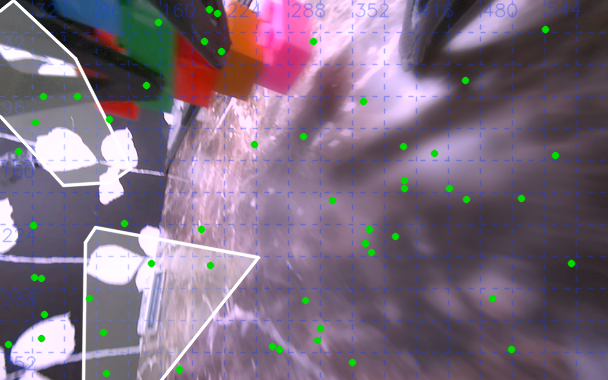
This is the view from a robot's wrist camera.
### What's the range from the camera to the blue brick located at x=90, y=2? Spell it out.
Ninety-two millimetres.

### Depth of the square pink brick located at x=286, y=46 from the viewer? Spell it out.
One hundred thirteen millimetres.

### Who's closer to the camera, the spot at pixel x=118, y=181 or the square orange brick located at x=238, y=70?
The square orange brick located at x=238, y=70.

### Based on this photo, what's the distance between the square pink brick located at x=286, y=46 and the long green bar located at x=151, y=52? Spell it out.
Sixty-two millimetres.

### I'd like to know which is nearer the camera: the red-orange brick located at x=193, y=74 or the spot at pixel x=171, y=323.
The red-orange brick located at x=193, y=74.

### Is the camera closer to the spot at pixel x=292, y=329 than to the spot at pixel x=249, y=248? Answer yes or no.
Yes.

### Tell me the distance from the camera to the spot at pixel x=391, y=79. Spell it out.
One hundred two millimetres.

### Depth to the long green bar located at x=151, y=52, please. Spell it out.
One hundred twelve millimetres.

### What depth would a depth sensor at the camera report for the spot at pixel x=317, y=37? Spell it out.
One hundred fifty-nine millimetres.

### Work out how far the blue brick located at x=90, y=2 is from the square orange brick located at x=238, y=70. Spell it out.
Fifty-six millimetres.

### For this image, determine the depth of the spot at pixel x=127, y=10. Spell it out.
Ninety-six millimetres.

